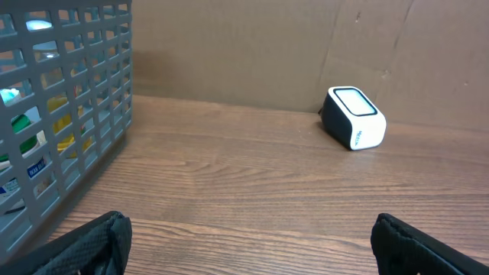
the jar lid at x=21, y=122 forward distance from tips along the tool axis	108 mm.
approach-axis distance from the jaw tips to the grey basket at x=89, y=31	200 mm.
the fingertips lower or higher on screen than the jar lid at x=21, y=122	Lower.
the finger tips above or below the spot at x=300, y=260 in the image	Above.
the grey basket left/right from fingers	158 mm to the left.
